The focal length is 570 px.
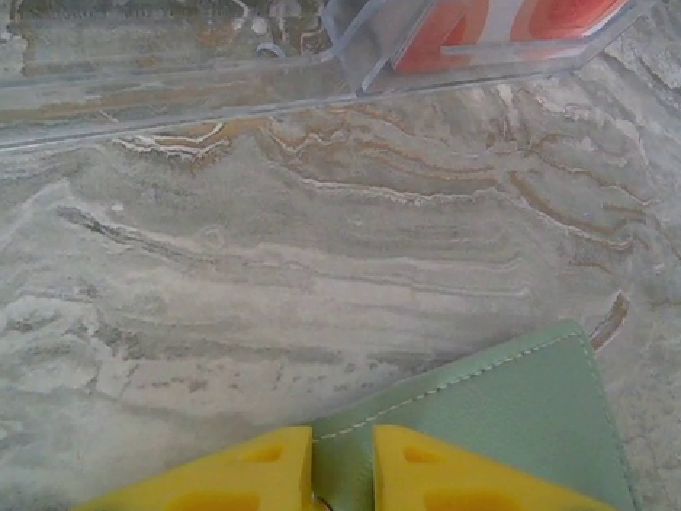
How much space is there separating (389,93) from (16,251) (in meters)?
0.087

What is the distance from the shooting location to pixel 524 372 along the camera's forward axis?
12.7 centimetres

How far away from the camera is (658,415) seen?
157 mm

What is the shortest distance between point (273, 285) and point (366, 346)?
2.3 cm

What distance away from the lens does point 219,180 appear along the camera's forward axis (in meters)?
0.106

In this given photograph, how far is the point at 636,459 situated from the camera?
14.7 centimetres

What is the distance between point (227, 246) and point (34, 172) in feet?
0.110

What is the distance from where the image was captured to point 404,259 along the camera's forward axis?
12.4cm

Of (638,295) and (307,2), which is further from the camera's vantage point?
(638,295)

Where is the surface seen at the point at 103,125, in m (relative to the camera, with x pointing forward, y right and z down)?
(0.097, -0.041, -0.022)

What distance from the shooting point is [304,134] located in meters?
0.119

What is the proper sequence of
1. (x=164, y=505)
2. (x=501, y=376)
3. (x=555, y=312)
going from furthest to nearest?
(x=555, y=312) > (x=501, y=376) > (x=164, y=505)

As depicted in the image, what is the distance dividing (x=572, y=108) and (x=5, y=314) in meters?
0.160

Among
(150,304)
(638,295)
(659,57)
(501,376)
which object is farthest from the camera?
(659,57)

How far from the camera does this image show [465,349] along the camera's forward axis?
127mm

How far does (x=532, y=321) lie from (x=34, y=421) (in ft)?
0.356

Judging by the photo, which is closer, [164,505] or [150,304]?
[164,505]

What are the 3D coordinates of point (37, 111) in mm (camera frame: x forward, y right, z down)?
(92, -50, -24)

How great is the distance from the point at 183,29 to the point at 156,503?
0.281 feet

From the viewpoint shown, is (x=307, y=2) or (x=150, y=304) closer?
(x=150, y=304)

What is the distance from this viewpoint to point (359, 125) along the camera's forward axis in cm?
12.7

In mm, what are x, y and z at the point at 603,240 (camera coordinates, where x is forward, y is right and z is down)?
(164, 75, -4)

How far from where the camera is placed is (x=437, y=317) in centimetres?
12.5
